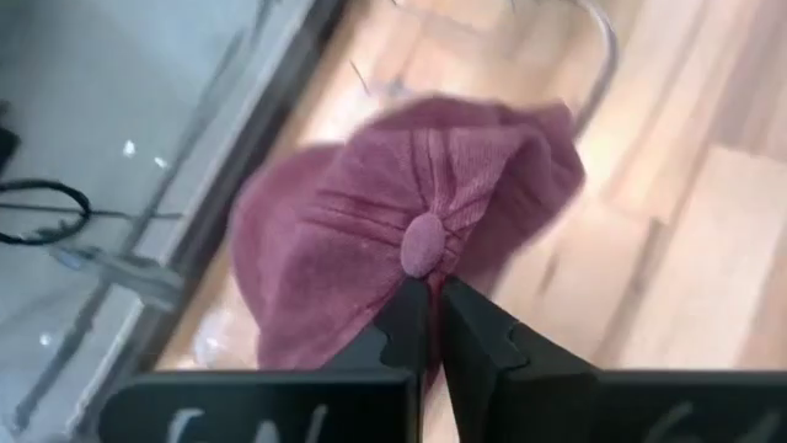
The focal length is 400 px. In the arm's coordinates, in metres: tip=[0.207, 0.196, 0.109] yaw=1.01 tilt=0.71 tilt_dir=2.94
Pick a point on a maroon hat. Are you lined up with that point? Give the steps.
Maroon hat: pixel (405, 246)
Where the gripper would land if it went straight down: (479, 323)
Gap right in the image ≈ -0.005 m
Gap up in the image ≈ 0.011 m
Image right, in the arm's axes = (cos(yaw), sin(yaw)) = (cos(1.01), sin(1.01)) = (0.532, 0.847)
Image up, in the arm's axes = (-sin(yaw), cos(yaw)) = (-0.847, 0.532)
Move = gap right × image right + gap up × image up = -0.005 × (0.532, 0.847) + 0.011 × (-0.847, 0.532) = (-0.012, 0.002) m
Target = tip + move = (0.207, 0.196) + (-0.012, 0.002) = (0.195, 0.198) m
Distance to move = √((-0.012)² + 0.002²) = 0.012 m
Lined up (within 0.02 m)? 0.012 < 0.02, so yes
